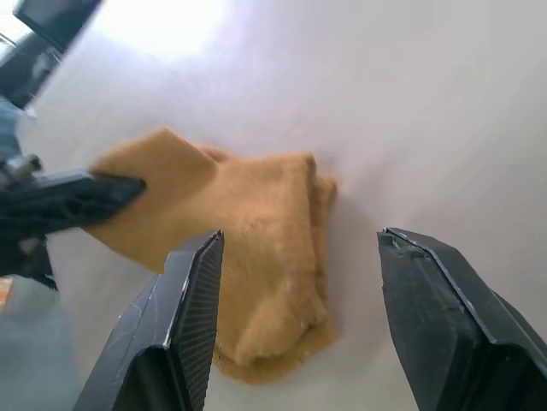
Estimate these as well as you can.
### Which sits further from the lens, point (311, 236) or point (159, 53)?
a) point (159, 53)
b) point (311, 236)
a) point (159, 53)

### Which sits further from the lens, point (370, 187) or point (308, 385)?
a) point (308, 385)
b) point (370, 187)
b) point (370, 187)

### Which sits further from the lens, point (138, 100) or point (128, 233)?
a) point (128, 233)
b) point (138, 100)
b) point (138, 100)

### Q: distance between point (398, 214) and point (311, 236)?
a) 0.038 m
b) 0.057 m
a) 0.038 m

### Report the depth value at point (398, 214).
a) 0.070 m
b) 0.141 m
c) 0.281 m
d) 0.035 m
b) 0.141 m

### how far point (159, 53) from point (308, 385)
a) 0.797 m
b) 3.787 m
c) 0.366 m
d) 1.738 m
c) 0.366 m

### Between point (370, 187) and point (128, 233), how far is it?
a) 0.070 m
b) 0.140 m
b) 0.140 m

